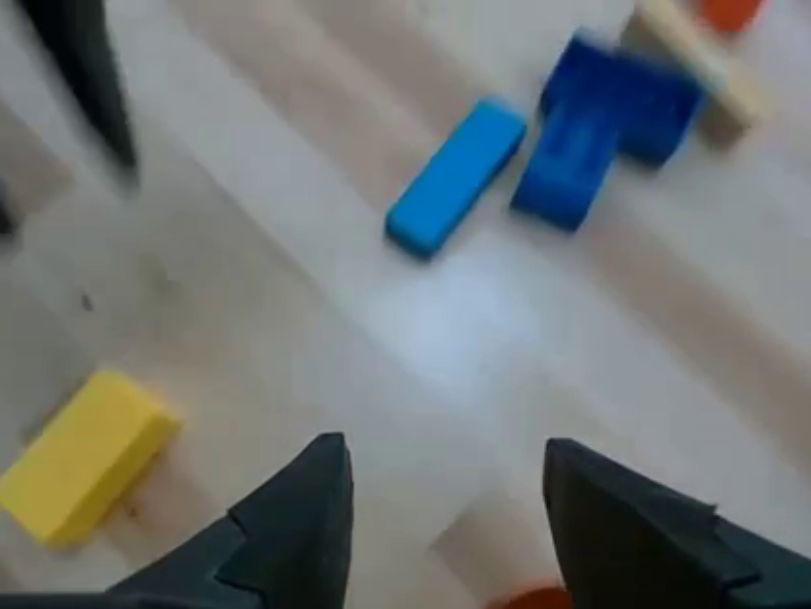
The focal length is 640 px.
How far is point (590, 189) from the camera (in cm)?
26.6
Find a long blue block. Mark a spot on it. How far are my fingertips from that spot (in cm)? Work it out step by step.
Where the fingertips would meet: at (456, 460), depth ≈ 10.9 cm
Long blue block: at (458, 176), depth ≈ 27.1 cm
Ahead = object depth − fingertip depth = 27.1 − 10.9 = 16.2 cm
Right of the fingertips ≈ 1.6 cm
Down from the fingertips ≈ -9.4 cm
Straight-line distance = √(ahead² + right² + down²) = √(16.2² + 1.6² + (-9.4)²) = 18.8 cm
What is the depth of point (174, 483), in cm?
25.6
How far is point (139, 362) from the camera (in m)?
0.268
